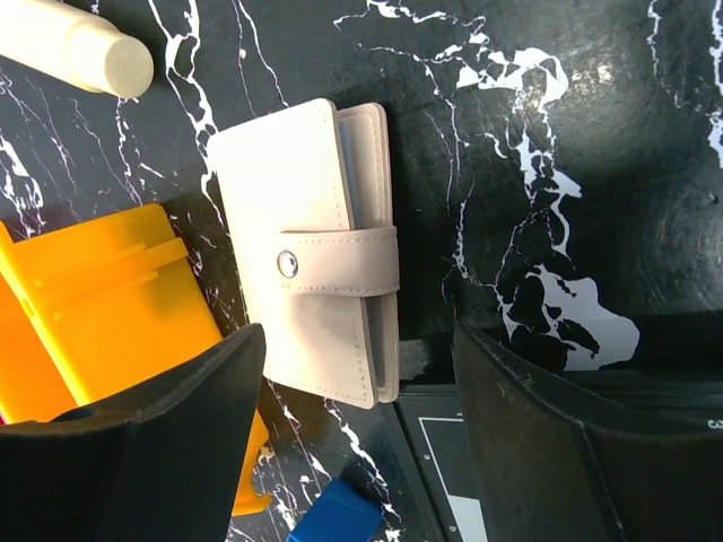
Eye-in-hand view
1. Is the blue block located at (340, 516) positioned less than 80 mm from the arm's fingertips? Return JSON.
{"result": false}
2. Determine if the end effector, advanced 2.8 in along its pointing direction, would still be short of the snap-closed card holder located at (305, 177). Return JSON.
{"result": false}
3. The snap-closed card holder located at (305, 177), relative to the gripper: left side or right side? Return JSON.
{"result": "left"}
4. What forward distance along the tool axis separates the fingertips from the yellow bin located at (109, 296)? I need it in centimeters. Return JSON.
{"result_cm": 3.7}
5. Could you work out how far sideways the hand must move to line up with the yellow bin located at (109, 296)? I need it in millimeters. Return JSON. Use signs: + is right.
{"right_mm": -110}
